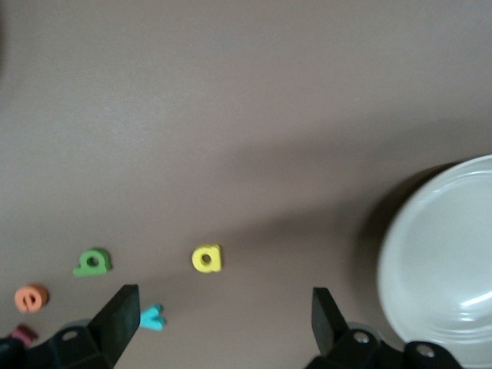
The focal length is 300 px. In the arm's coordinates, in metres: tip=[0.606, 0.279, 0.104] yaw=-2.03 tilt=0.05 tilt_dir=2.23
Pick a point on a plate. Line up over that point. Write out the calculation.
Plate: at (434, 267)
Going straight down, the gripper lands at: (237, 230)
Gap right in the picture ≈ 0.184 m
Gap up in the picture ≈ -0.036 m
Picture right, in the arm's axes = (cos(yaw), sin(yaw)) = (cos(-2.03), sin(-2.03)) = (-0.443, -0.896)
Picture up, in the arm's axes = (-sin(yaw), cos(yaw)) = (0.896, -0.443)
Move = gap right × picture right + gap up × picture up = 0.184 × (-0.443, -0.896) + (-0.036) × (0.896, -0.443) = (-0.114, -0.149) m
Goal = tip + move = (0.606, 0.279) + (-0.114, -0.149) = (0.492, 0.130) m
Length of the move = √((-0.114)² + (-0.149)²) = 0.188 m
Already lined up (within 0.02 m)? 0.188 ≥ 0.02, so no
